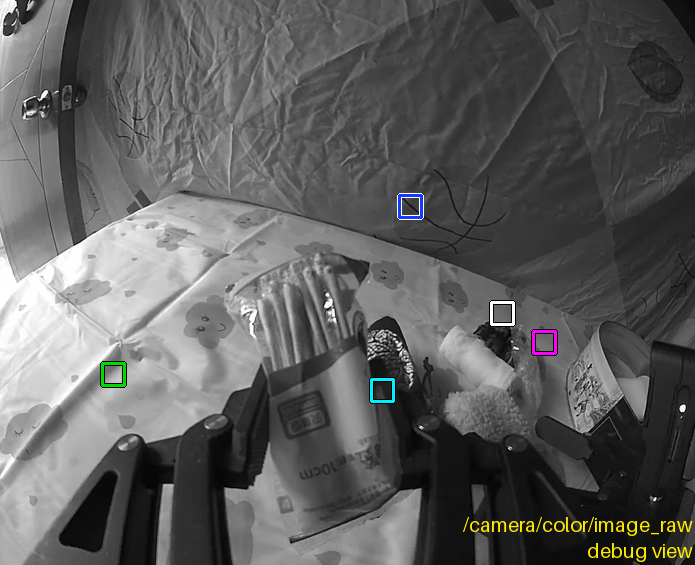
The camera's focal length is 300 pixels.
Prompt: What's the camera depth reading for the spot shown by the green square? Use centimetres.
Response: 16.2 cm

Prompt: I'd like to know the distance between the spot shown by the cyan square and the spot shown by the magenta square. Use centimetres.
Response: 34.5 cm

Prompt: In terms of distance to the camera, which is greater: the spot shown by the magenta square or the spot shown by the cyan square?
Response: the spot shown by the magenta square

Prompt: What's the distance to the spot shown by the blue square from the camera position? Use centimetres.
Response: 37.7 cm

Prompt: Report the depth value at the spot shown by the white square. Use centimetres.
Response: 36.7 cm

